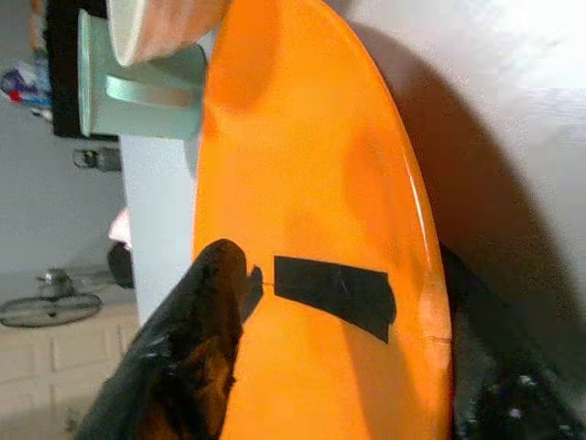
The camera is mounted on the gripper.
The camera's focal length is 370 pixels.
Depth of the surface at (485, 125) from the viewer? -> 8.9 centimeters.
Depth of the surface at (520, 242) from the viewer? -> 8.4 centimeters.
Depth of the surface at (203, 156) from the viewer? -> 25.6 centimeters.
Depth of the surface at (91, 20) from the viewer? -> 24.5 centimeters.
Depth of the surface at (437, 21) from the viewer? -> 10.0 centimeters.
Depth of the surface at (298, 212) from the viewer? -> 15.6 centimeters.
